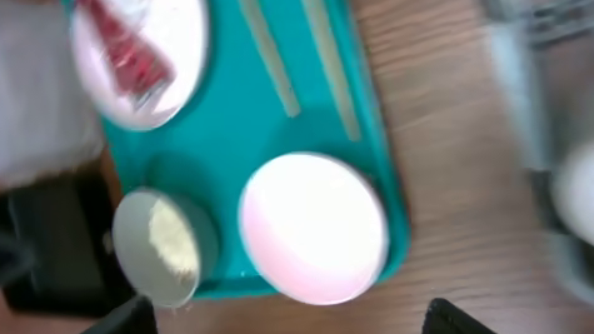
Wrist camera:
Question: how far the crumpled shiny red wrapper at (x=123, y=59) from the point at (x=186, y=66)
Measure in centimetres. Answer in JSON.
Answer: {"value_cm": 7.3}

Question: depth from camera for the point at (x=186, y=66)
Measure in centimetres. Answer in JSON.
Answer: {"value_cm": 38.7}

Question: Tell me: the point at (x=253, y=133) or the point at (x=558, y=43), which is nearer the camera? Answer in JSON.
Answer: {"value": "point at (x=558, y=43)"}

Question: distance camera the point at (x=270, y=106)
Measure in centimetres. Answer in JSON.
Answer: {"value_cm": 35.6}

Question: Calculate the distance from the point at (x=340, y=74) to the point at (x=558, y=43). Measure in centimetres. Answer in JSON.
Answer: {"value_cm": 14.3}

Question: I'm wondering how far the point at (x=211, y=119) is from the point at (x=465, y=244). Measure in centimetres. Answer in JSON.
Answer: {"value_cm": 24.8}

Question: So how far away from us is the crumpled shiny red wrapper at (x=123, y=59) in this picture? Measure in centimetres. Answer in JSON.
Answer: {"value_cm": 40.5}

